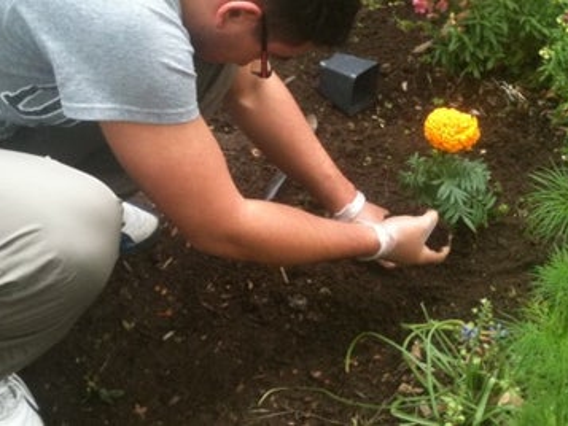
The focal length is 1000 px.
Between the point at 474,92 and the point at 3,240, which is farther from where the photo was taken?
the point at 474,92

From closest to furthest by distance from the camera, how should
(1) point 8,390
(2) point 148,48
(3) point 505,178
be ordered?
(2) point 148,48 → (1) point 8,390 → (3) point 505,178

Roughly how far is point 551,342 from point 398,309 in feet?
1.55

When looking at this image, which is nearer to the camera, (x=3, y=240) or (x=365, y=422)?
(x=3, y=240)

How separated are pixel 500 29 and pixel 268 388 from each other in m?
1.24

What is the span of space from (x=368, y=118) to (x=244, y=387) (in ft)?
3.21

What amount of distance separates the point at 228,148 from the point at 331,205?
569 millimetres

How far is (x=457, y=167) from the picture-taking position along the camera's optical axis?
8.06 feet

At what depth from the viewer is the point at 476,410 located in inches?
80.9

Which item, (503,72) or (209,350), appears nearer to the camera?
(209,350)

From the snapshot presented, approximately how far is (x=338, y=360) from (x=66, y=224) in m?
0.79

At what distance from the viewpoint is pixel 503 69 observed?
9.67 ft

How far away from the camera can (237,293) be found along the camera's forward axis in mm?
2459

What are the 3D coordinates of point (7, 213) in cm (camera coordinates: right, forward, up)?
(-49, 181, 0)

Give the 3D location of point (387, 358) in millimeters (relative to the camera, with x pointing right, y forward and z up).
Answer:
(242, 2317, -341)

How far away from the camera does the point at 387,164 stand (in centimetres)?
275

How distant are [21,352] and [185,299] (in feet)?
1.76

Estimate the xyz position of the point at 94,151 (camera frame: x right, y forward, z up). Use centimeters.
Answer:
(-42, 226, 14)

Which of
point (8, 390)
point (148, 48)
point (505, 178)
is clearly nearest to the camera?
point (148, 48)

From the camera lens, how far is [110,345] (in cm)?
236

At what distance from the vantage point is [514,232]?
2545mm

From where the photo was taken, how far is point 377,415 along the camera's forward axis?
2188 mm

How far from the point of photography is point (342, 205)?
7.67 feet
